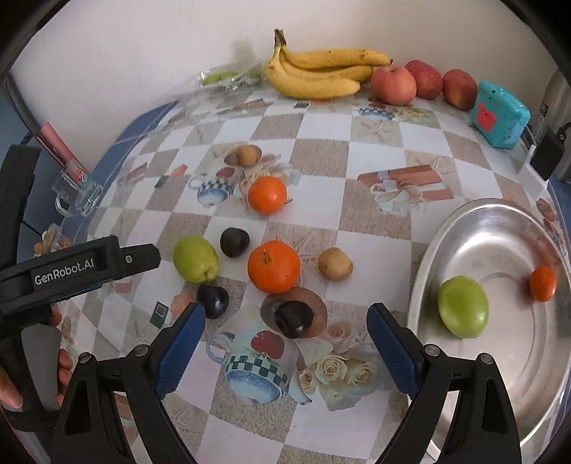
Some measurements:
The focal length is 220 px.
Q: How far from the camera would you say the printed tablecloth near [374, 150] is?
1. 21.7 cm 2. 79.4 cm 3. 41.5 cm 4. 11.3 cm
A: 1
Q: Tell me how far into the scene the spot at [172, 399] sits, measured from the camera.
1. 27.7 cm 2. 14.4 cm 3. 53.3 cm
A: 2
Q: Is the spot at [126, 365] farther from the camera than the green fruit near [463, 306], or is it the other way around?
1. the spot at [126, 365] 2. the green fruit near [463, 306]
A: 2
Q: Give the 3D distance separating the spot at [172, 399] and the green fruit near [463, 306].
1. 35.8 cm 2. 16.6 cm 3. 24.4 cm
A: 3
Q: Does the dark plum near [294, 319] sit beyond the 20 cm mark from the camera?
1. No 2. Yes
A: 1
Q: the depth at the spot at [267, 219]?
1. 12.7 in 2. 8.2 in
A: 2
